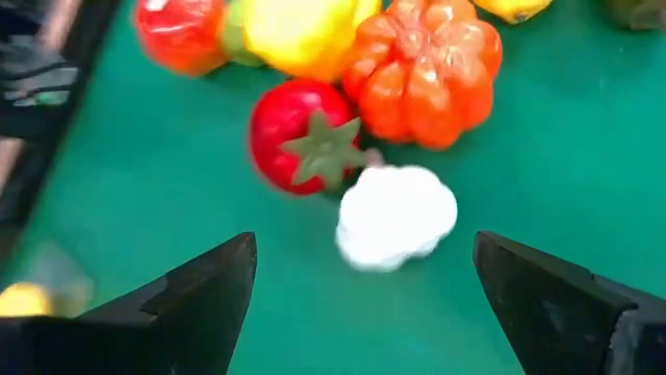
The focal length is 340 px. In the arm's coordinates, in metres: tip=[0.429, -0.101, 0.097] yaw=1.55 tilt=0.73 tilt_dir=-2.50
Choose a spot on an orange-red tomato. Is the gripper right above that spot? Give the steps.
Orange-red tomato: pixel (423, 71)
Where the gripper would land: (428, 249)
Offset right in the image ≈ 0.008 m
Offset up in the image ≈ 0.084 m
Image right, in the arm's axes = (cos(yaw), sin(yaw)) = (cos(1.55), sin(1.55)) = (0.021, 1.000)
Image up, in the arm's axes = (-sin(yaw), cos(yaw)) = (-1.000, 0.021)
Move = offset right * image right + offset up * image up = 0.008 * (0.021, 1.000) + 0.084 * (-1.000, 0.021) = (-0.084, 0.010) m
Target = tip + move = (0.429, -0.101) + (-0.084, 0.010) = (0.345, -0.091) m
Length of the move = sqrt((-0.084)^2 + 0.010^2) = 0.085 m
Lined up (within 0.02 m)? 0.085 >= 0.02, so no
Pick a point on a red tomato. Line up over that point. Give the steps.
Red tomato: pixel (307, 135)
Where the gripper would land: (428, 249)
Offset right in the image ≈ -0.054 m
Offset up in the image ≈ 0.060 m
Image right, in the arm's axes = (cos(yaw), sin(yaw)) = (cos(1.55), sin(1.55)) = (0.021, 1.000)
Image up, in the arm's axes = (-sin(yaw), cos(yaw)) = (-1.000, 0.021)
Move = offset right * image right + offset up * image up = -0.054 * (0.021, 1.000) + 0.060 * (-1.000, 0.021) = (-0.061, -0.053) m
Target = tip + move = (0.429, -0.101) + (-0.061, -0.053) = (0.368, -0.154) m
Length of the move = sqrt((-0.061)^2 + (-0.053)^2) = 0.081 m
Lined up to begin with (within 0.02 m)? 0.081 >= 0.02, so no
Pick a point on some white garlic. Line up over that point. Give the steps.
White garlic: pixel (395, 217)
Where the gripper would land: (428, 249)
Offset right in the image ≈ -0.011 m
Offset up in the image ≈ 0.016 m
Image right, in the arm's axes = (cos(yaw), sin(yaw)) = (cos(1.55), sin(1.55)) = (0.021, 1.000)
Image up, in the arm's axes = (-sin(yaw), cos(yaw)) = (-1.000, 0.021)
Move = offset right * image right + offset up * image up = -0.011 * (0.021, 1.000) + 0.016 * (-1.000, 0.021) = (-0.016, -0.011) m
Target = tip + move = (0.429, -0.101) + (-0.016, -0.011) = (0.413, -0.112) m
Length of the move = sqrt((-0.016)^2 + (-0.011)^2) = 0.019 m
Lined up to begin with (within 0.02 m)? 0.019 < 0.02, so yes
